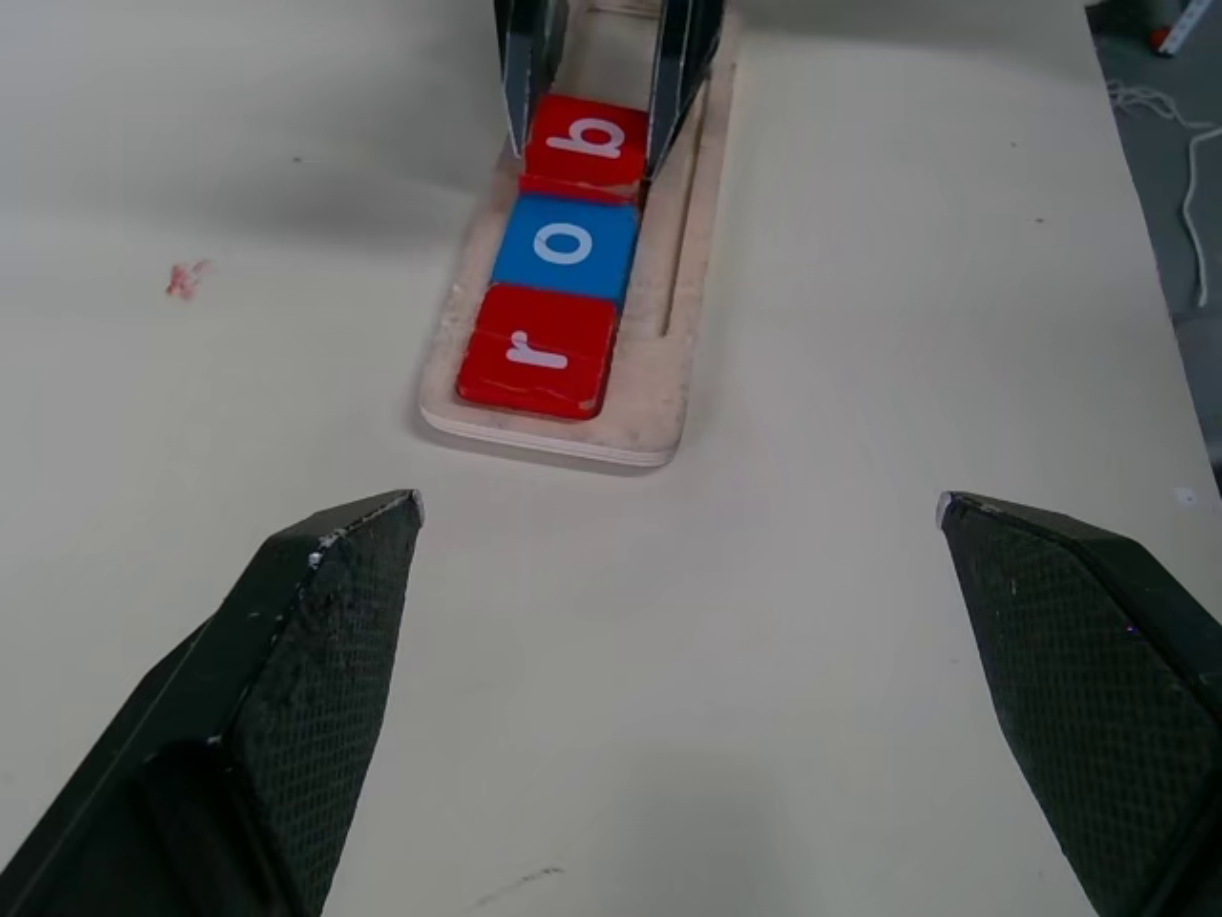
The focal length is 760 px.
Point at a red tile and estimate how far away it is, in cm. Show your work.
Position in the image: (587, 144)
Edge pixels: (530, 141), (645, 160)
Apparent size = √((645 - 530)² + (160 - 141)²) = 117 px
Real size ≈ 3.0 cm
Distance = focal length × real size / apparent size = 760 × 3.0 / 117 = 19.5 cm
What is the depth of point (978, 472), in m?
0.17
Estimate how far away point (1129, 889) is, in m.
0.07
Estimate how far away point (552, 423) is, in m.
0.16
